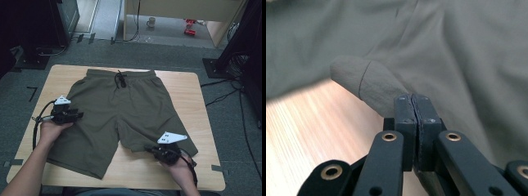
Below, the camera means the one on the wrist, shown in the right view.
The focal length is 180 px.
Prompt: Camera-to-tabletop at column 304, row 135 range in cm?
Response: 18.2

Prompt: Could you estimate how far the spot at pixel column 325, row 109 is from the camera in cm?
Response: 19.3

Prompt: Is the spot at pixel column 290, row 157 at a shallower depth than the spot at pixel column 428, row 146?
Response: No.

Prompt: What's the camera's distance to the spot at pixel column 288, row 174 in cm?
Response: 16.3

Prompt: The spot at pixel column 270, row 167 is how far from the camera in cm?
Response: 17.1

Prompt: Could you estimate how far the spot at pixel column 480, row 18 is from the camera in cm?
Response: 21.2

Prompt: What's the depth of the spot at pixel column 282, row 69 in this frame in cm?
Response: 23.8

